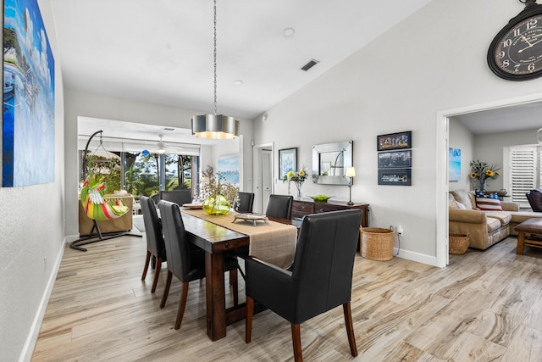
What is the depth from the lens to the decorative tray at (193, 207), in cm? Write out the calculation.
Edge pixels: (182, 206), (202, 206)
Actual span across the view: about 27.1 cm
Span in the image = 202 - 182 = 20 px
Focal length: about 270 px
Depth = focal length * actual span / span in the image = 270 * 27.1 / 20 = 365.9 cm
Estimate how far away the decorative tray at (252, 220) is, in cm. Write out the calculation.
Edge pixels: (233, 217), (268, 221)
Actual span across the view: about 32.9 cm
Span in the image = sqrt((268 - 233)^2 + (221 - 217)^2) = 35 px
Depth = focal length * actual span / span in the image = 270 * 32.9 / 35 = 253.8 cm
